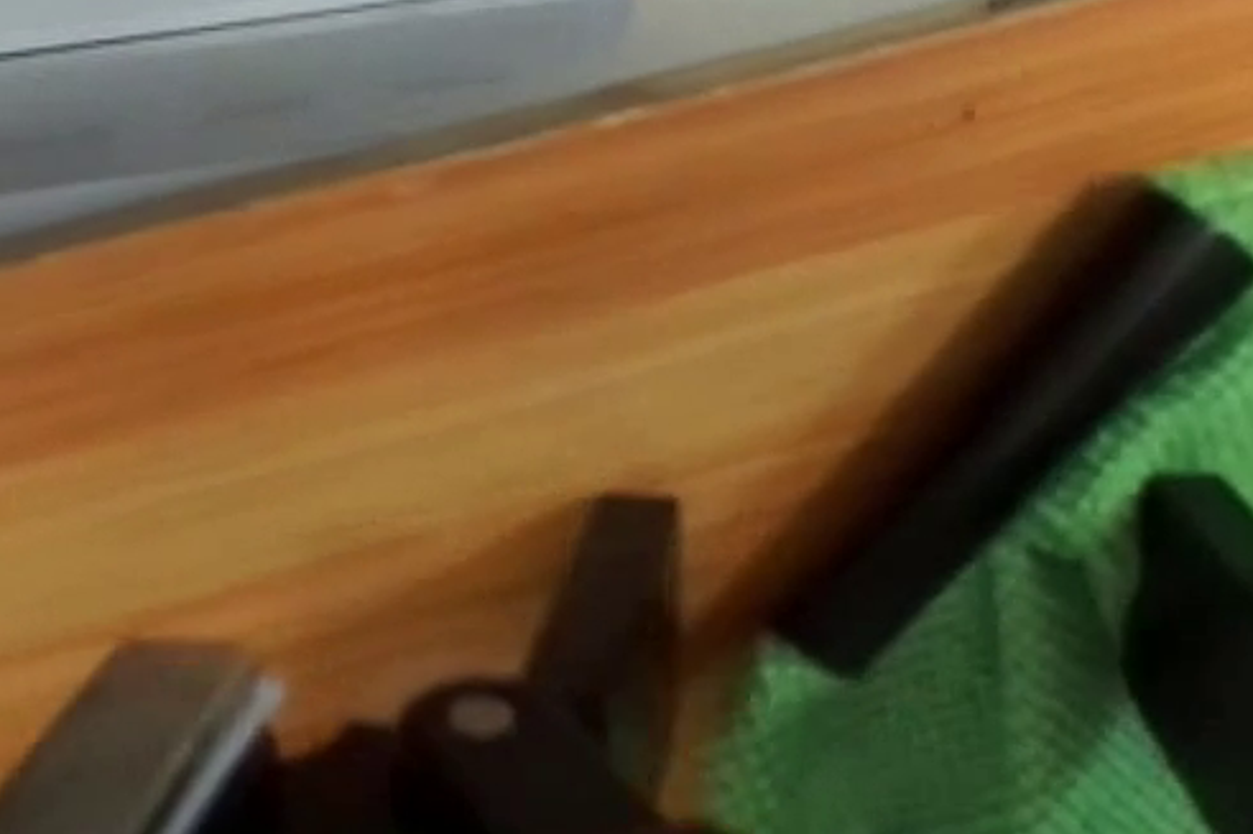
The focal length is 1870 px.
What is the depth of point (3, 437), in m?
0.160
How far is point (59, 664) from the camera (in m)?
0.166
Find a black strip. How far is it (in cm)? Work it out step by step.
Pixel: (1016, 434)
Edges: (827, 664), (1202, 220)
Size in pixels = sqrt((1202 - 827)**2 + (664 - 220)**2) = 581 px
Physical size ~ 5.1 cm
Depth = focal length * physical size / size in pixels = 1870 * 5.1 / 581 = 16.4 cm
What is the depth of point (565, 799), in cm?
11.5
